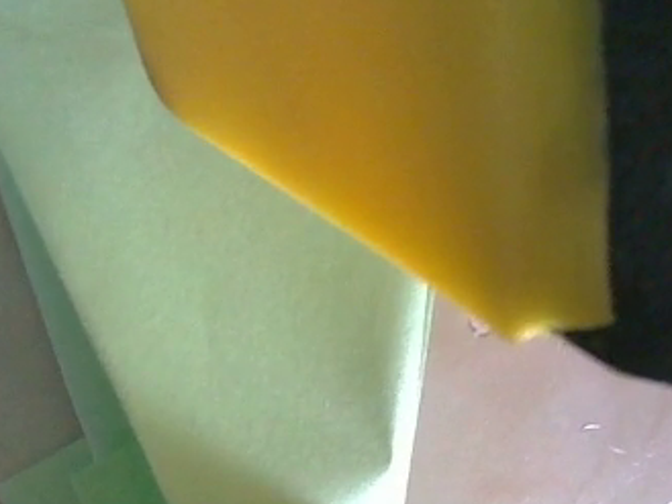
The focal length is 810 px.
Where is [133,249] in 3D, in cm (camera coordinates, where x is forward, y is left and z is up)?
(7.4, 1.8, 0.0)

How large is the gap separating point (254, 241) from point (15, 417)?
2.7 centimetres

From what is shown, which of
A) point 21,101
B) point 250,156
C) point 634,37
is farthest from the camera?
point 21,101

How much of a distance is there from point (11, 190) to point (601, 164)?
0.186 ft

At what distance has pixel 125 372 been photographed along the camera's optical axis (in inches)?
3.09

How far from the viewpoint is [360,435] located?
0.273ft

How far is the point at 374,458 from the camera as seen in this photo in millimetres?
85

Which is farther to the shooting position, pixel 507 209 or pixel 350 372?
pixel 350 372

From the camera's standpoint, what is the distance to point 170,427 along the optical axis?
0.076 metres

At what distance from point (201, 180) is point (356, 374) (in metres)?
0.024

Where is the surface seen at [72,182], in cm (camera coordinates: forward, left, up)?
(7.4, 2.3, 0.6)

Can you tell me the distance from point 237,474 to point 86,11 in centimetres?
4.4

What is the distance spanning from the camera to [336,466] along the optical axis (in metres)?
0.082

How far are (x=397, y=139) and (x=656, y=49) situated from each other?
0.013 metres

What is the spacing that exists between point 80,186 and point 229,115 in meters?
0.027

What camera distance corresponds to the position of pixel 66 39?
0.246 feet

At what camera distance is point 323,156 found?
0.045 metres

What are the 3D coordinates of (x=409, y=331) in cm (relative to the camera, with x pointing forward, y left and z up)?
(8.8, -0.8, -0.9)

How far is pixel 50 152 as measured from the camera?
0.074 m

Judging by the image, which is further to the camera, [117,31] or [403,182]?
[117,31]

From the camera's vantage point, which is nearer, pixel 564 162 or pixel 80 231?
pixel 564 162

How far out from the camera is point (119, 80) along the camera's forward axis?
75 millimetres

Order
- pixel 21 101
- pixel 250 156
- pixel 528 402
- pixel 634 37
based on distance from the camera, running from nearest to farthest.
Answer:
pixel 634 37, pixel 250 156, pixel 21 101, pixel 528 402
